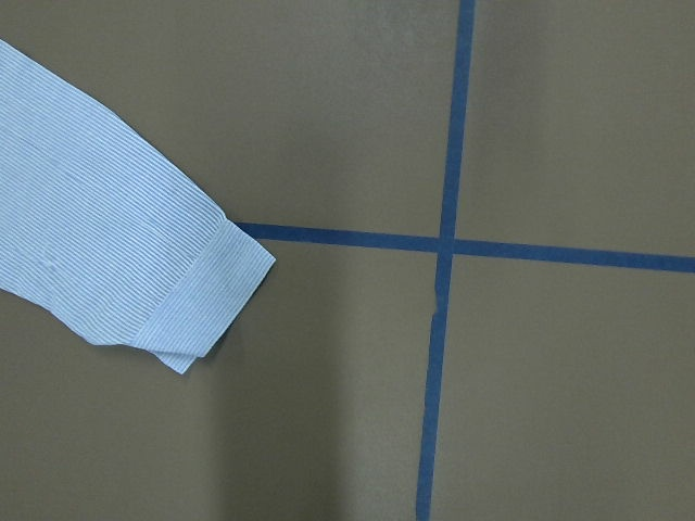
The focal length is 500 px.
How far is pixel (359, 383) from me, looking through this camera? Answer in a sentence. I'd say 13.4 inches.
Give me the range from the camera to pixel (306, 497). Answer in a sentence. It's 13.7 inches away.
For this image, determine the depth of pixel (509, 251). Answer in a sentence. I'd say 13.0 inches.
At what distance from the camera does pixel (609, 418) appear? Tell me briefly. Roughly 13.0 inches.
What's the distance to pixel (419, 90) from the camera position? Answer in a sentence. It's about 13.0 inches away.
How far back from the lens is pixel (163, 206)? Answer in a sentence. The camera is 13.5 inches from pixel (163, 206).
